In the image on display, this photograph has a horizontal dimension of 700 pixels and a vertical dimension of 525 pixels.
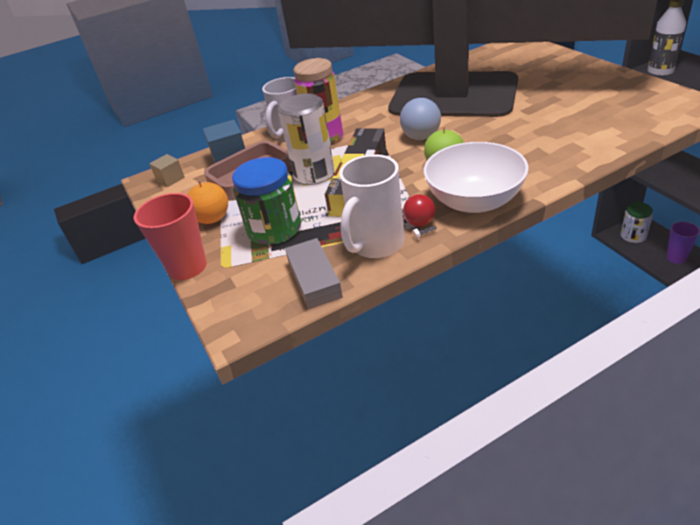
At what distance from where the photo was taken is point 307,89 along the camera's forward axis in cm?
89.5

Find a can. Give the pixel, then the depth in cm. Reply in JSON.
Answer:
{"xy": [306, 138], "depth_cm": 82.1}

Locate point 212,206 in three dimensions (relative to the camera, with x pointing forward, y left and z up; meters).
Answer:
(0.798, 0.194, 0.078)

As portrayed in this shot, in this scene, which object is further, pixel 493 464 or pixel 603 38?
pixel 603 38

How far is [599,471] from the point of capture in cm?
37.6

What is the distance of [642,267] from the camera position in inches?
68.22

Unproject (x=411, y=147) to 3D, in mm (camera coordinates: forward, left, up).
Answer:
(924, -101, 188)

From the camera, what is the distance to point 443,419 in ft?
4.716

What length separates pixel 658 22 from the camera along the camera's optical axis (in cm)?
141.8

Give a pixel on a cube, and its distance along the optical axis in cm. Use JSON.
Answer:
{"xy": [167, 171], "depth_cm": 91.8}

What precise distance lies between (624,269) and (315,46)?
4.010ft

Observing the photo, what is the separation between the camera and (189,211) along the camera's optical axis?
0.690 metres

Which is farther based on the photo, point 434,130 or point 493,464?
point 434,130

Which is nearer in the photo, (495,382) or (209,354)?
(209,354)

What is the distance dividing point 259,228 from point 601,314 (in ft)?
4.043

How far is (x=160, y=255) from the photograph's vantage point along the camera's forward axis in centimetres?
71.5

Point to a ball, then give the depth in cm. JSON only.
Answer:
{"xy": [418, 210], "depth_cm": 73.2}

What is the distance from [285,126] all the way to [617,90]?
585 millimetres

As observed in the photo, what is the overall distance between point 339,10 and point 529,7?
0.323 m

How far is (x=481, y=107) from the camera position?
0.976 meters
